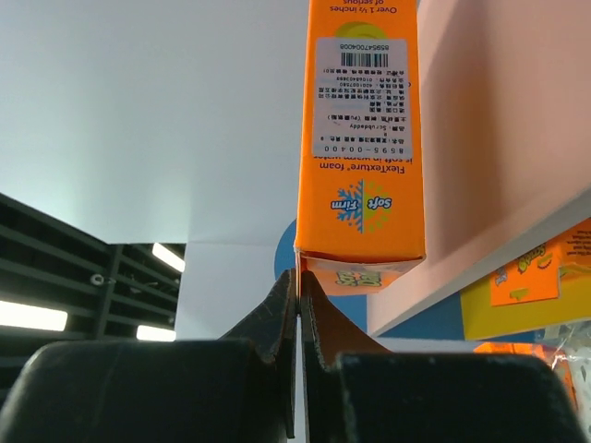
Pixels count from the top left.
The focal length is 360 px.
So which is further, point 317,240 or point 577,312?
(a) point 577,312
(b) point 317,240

(a) point 577,312

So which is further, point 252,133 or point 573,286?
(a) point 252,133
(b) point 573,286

(a) point 252,133

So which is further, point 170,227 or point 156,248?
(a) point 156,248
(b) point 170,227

(a) point 156,248

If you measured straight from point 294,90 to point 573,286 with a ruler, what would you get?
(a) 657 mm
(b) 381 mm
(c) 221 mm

(b) 381 mm

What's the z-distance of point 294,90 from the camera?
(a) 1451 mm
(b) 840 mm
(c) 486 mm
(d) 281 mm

(c) 486 mm

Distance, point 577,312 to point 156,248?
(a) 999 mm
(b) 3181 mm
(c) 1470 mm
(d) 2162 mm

(b) 3181 mm

